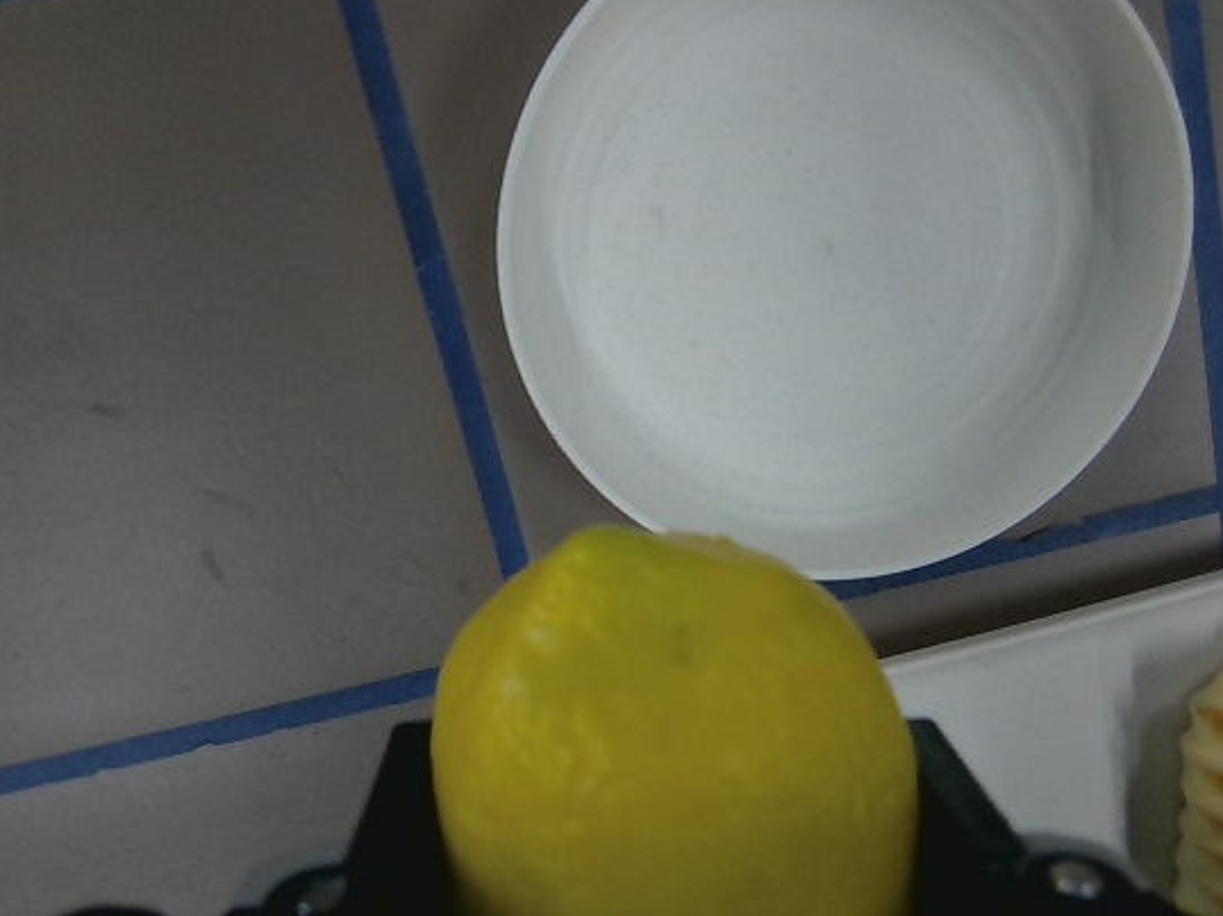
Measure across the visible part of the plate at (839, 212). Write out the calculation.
Real span: about 19.9 cm
Edges: (518, 119), (1173, 318)
Apparent span = sqrt((1173 - 518)^2 + (318 - 119)^2) = 685 px
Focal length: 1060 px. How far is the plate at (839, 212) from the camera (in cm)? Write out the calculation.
Distance = focal length * real span / apparent span = 1060 * 19.9 / 685 = 30.8 cm
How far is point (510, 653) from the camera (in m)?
0.141
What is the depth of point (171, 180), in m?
0.306
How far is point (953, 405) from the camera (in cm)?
33.3
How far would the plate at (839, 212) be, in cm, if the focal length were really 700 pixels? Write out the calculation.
Distance = focal length * real span / apparent span = 700 * 19.9 / 685 = 20.3 cm
